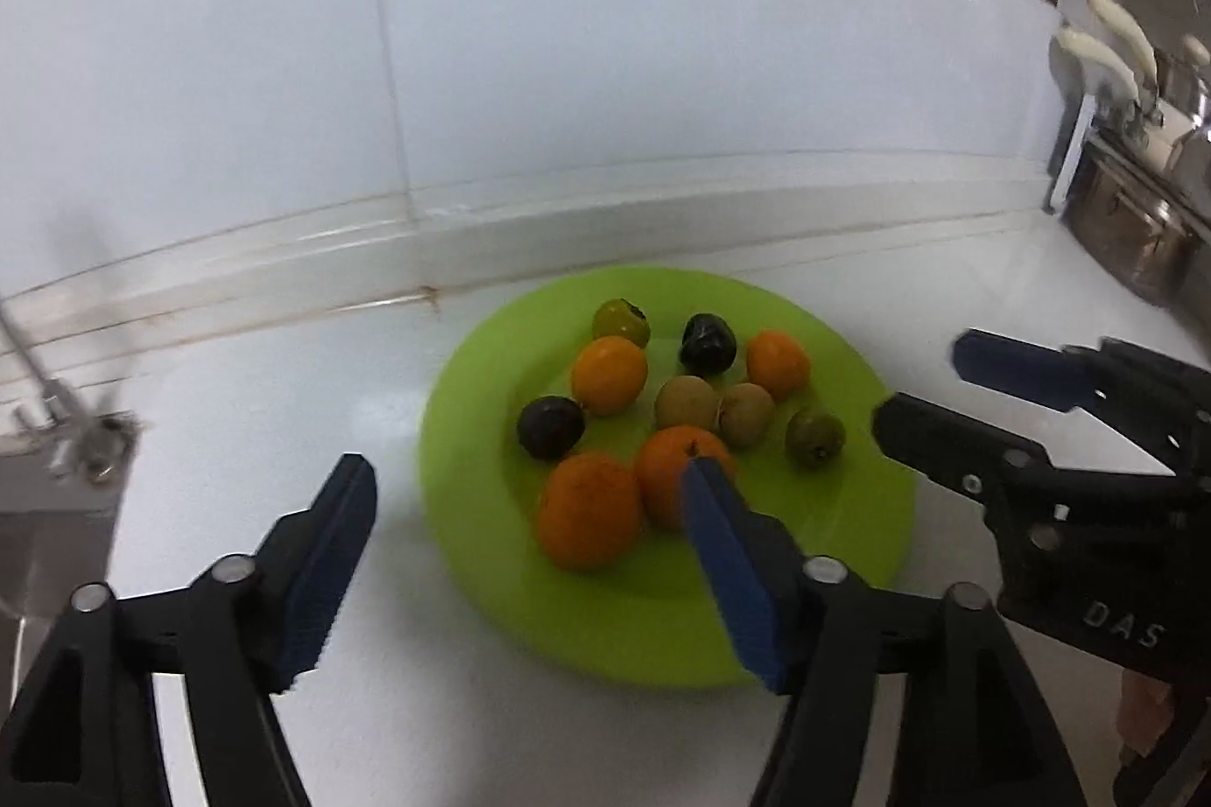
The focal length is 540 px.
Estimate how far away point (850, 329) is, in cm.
28.4
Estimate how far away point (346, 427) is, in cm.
24.7
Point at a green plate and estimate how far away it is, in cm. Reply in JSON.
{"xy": [639, 621], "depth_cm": 16.1}
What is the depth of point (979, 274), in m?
0.324
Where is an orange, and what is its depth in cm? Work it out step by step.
Position in the image: (590, 506)
Opposite edges: (535, 523), (639, 499)
Span in the image = sqrt((639 - 535)**2 + (523 - 499)**2) = 107 px
True span ~ 3.7 cm
Distance = focal length * true span / span in the image = 540 * 3.7 / 107 = 18.7 cm
